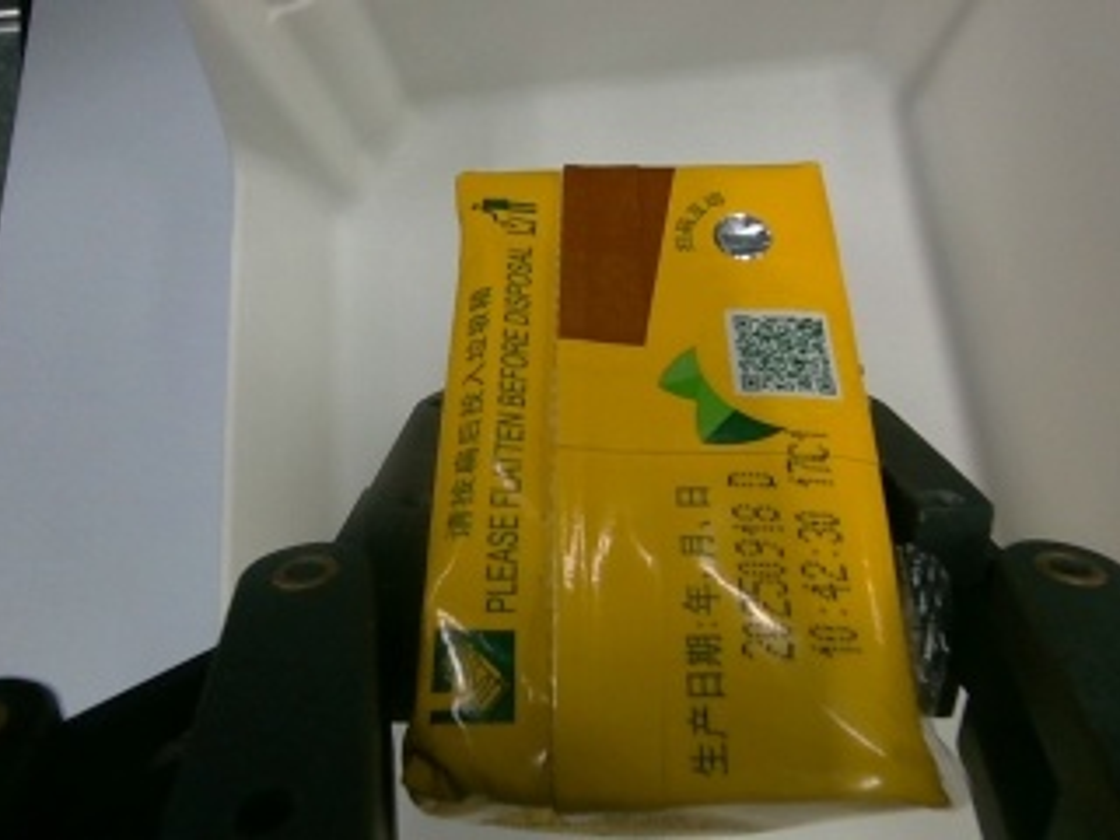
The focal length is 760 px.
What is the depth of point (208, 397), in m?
0.216
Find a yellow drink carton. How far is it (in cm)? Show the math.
Pixel: (656, 509)
Opposite edges: (435, 488), (880, 488)
Size in pixels = 880 - 435 = 445 px
Physical size ≈ 4.5 cm
Depth = focal length × physical size / size in pixels = 760 × 4.5 / 445 = 7.7 cm
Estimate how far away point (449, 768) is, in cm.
6.7
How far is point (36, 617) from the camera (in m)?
0.203
